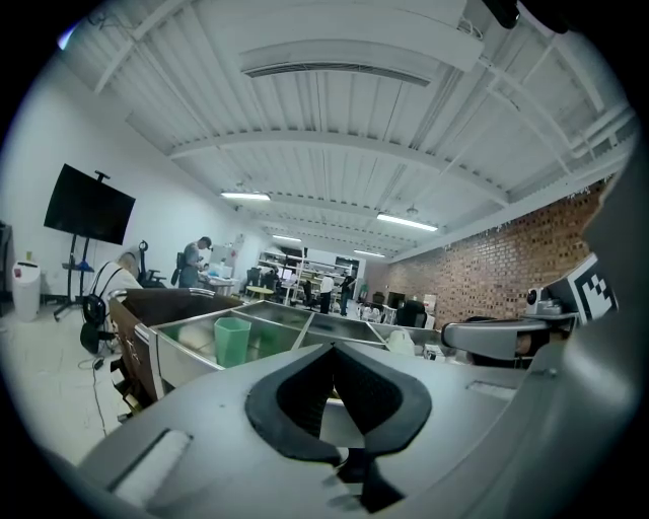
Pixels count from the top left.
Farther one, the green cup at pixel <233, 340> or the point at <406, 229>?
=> point at <406, 229>
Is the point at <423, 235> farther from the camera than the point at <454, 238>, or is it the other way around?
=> point at <423, 235>
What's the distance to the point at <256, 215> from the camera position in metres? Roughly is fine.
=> 4.3
